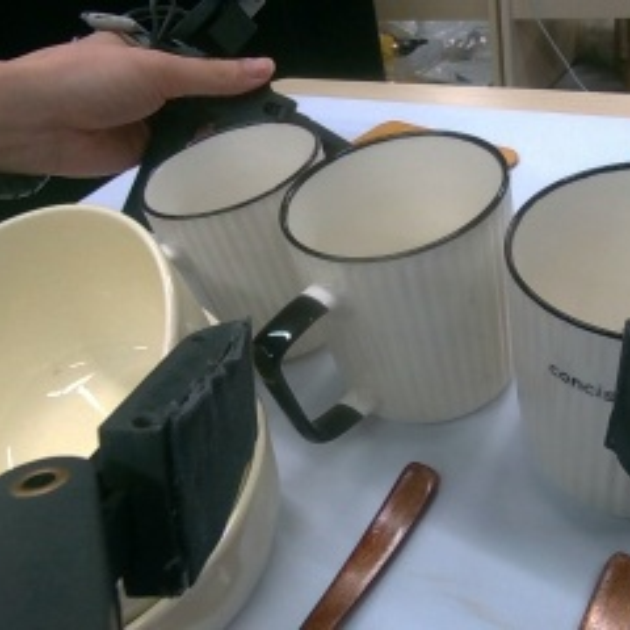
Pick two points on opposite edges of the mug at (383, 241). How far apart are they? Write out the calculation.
Actual span ≈ 11.9 cm
Edge pixels: (381, 417), (385, 138)
Apparent span = √((385 - 381)² + (417 - 138)²) = 279 px
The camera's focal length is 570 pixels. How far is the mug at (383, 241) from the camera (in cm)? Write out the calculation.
Distance = focal length · actual span / apparent span = 570 · 11.9 / 279 = 24.3 cm
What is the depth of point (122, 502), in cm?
6.5
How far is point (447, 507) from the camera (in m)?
0.220
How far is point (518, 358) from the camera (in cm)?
18.9
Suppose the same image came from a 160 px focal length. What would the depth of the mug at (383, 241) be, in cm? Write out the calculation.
Distance = focal length · actual span / apparent span = 160 · 11.9 / 279 = 6.8 cm
